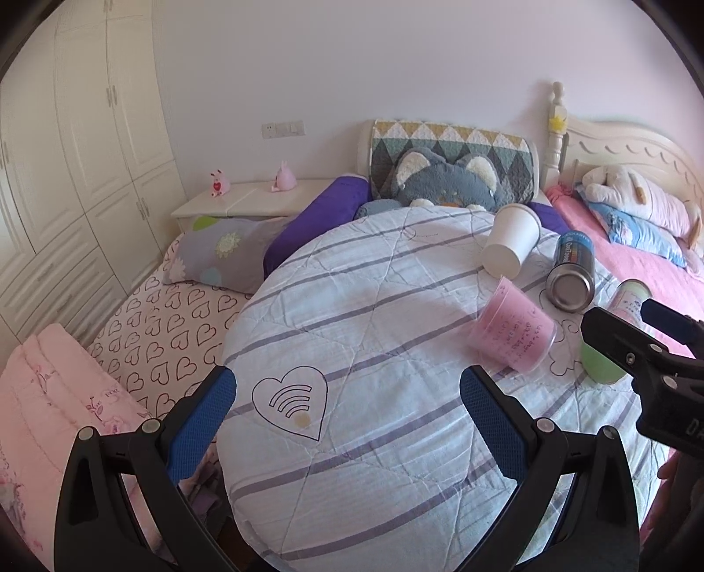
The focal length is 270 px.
the spot at (169, 98) distance from lens (inches) ... 46.5
the spot at (285, 345) depth value (inches) ... 9.7
the spot at (477, 129) vs the spot at (265, 290) nearer ... spot at (265, 290)
measured distance the spot at (265, 290) to the spot at (217, 180) (inches) ... 54.2
